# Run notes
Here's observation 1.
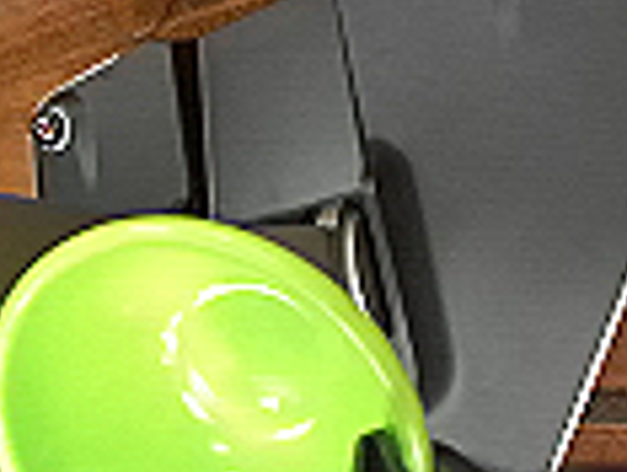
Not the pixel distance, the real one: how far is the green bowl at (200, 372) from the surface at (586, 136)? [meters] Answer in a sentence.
That's roughly 0.325 meters.
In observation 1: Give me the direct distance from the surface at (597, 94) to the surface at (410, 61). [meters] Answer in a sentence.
The distance is about 0.146 meters.
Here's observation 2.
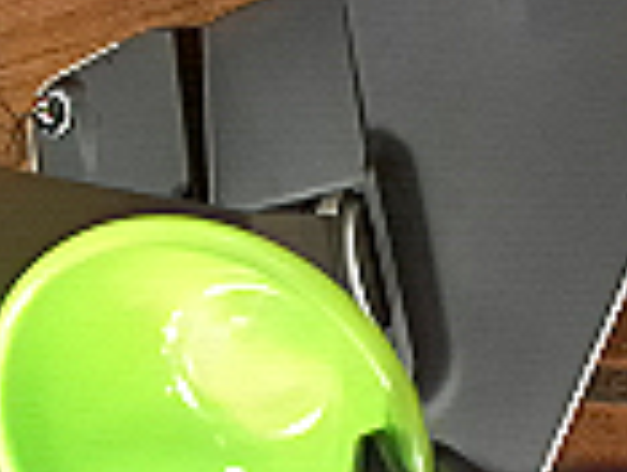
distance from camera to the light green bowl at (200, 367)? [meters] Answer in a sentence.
The depth is 0.164 meters.
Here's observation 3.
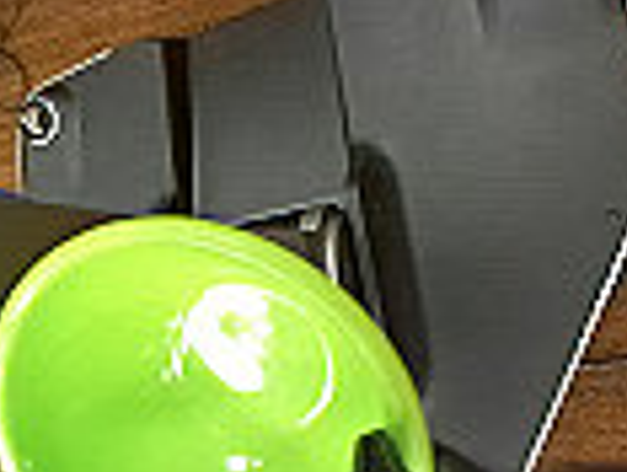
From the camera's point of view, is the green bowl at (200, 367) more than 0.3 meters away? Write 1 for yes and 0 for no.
0
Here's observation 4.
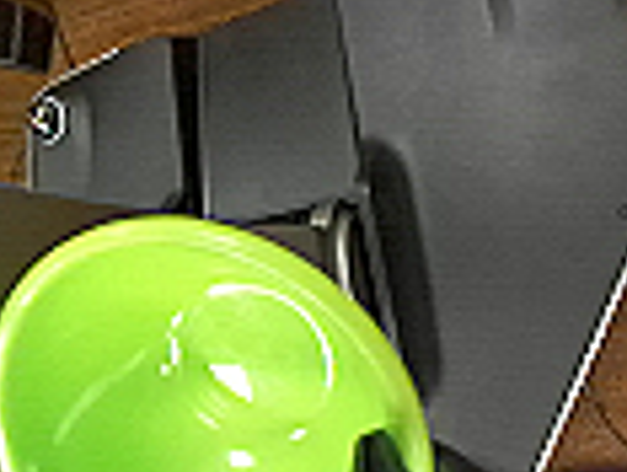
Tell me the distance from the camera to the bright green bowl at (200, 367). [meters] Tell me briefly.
Looks like 0.161 meters.
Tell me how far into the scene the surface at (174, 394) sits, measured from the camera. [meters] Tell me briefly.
0.157 meters.
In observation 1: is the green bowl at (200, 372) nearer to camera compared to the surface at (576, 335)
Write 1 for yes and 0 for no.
1
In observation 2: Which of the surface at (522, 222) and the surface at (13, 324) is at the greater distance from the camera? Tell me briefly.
the surface at (522, 222)
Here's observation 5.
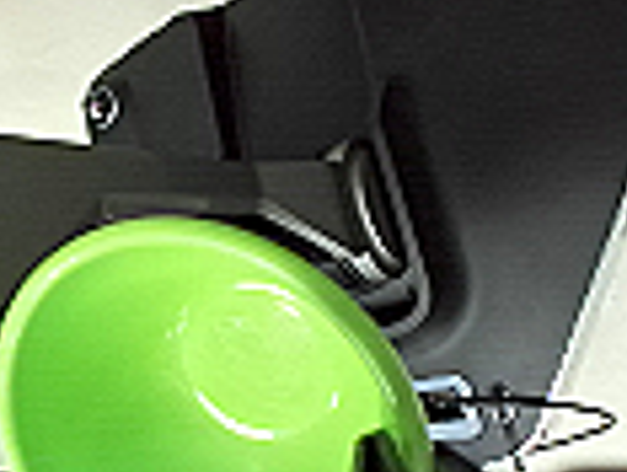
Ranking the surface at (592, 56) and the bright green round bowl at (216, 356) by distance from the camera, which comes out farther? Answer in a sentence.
The surface at (592, 56) is the more distant one.
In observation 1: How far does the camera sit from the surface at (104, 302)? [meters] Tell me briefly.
Estimated at 0.137 meters.
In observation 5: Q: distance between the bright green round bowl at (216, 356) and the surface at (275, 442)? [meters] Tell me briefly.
About 0.036 meters, straight-line.
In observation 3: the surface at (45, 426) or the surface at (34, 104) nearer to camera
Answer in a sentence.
The closer one is the surface at (45, 426).
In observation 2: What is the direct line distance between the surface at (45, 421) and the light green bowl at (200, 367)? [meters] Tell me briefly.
Just about 0.046 meters.
